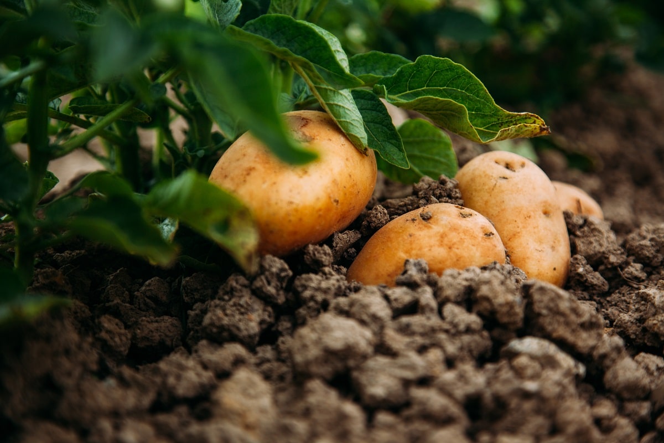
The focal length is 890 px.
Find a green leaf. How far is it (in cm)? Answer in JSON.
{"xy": [456, 102], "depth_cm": 43.8}
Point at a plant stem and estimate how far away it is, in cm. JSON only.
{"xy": [34, 173], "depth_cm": 39.7}
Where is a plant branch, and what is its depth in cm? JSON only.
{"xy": [97, 127], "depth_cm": 40.5}
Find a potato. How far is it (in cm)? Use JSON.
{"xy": [299, 186], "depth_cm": 40.2}
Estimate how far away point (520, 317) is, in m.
0.385
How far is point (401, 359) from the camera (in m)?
0.357
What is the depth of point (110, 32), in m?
0.332
